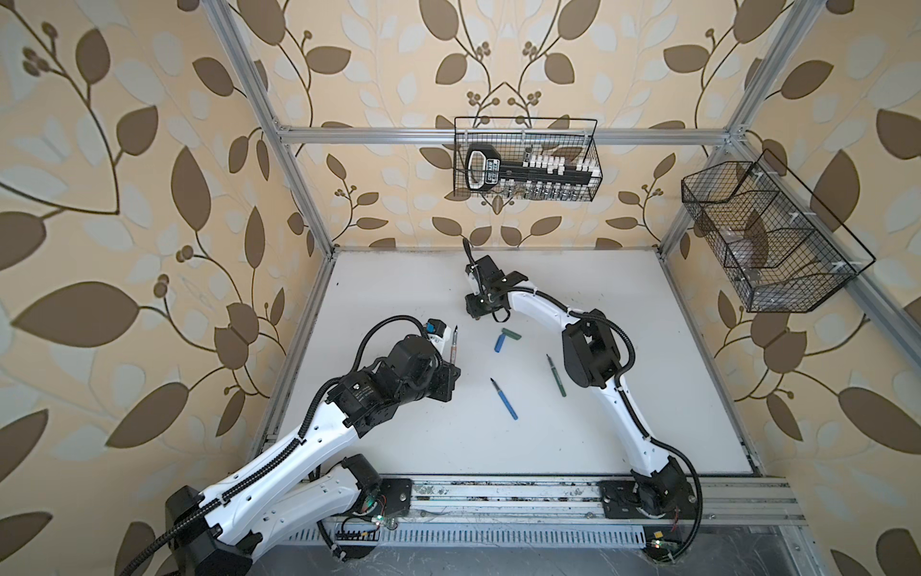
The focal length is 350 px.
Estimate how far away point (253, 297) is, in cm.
86.6
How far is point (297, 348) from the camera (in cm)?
103.7
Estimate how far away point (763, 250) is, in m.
0.800
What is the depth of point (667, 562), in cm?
68.6
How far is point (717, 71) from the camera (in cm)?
82.4
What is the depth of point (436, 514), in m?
0.735
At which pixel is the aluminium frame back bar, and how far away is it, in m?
(284, 135), 0.930 m
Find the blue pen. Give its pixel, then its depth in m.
(505, 400), 0.885 m
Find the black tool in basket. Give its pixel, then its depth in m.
(485, 168), 0.846 m
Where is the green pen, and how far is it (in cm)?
(564, 394), 89.9 cm
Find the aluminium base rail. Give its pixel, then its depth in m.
(623, 503), 0.741 m
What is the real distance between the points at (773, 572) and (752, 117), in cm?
99.2
